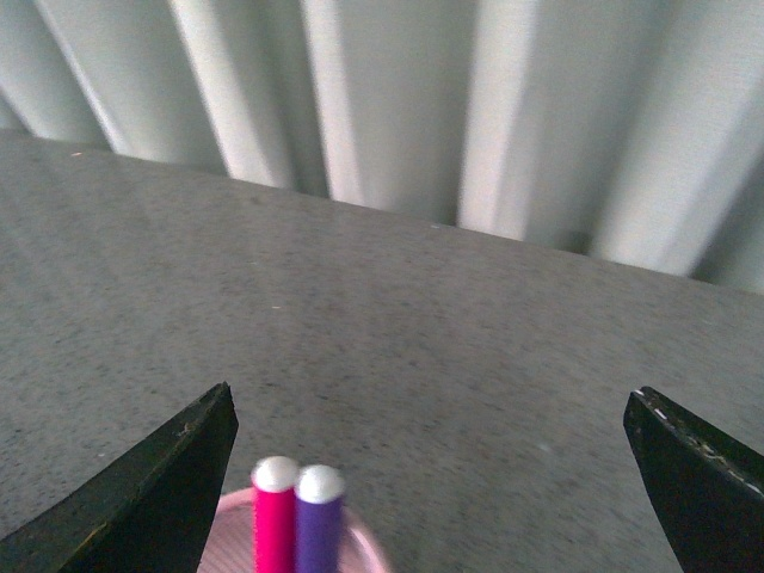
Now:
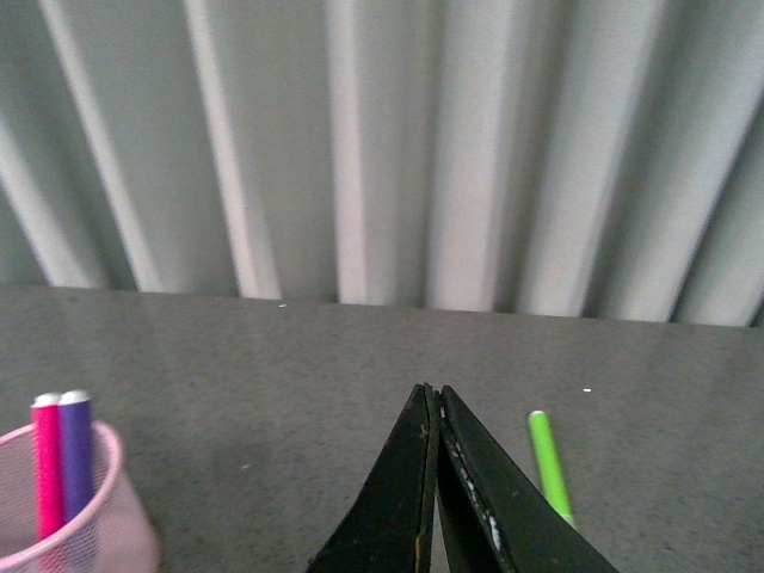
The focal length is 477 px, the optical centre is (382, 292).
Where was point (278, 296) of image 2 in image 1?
[520, 234]
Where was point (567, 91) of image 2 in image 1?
out of view
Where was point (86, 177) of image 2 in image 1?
[280, 33]
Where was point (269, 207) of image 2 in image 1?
[553, 102]
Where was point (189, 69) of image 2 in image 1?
out of view
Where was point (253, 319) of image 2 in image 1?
[488, 266]
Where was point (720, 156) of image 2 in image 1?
out of view
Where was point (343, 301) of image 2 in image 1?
[616, 255]
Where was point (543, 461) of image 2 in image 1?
out of view
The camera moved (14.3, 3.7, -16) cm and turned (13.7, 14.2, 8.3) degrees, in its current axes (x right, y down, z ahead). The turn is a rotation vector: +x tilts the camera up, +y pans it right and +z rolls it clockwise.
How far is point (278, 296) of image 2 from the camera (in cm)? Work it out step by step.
In image 1: (520, 234)
Lens distortion: small
Without the rotation = (520, 234) rotated by (-13.7, -14.2, -8.3) degrees = (397, 339)
Shift in x = 397 - 278 = 119 px
Pixels from centre = 397 - 382 = 15 px
Depth = (focal length * move right - pixels from centre * move ahead) / shift = (477 * 14.3 - 15 * (-16)) / 119 = (6821.1 - (-240)) / 119 = 7061.1 / 119 = 59.3 cm
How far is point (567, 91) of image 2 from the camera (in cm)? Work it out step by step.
In image 1: out of view, so can't triangulate
Depth by eye: about 44.8 cm
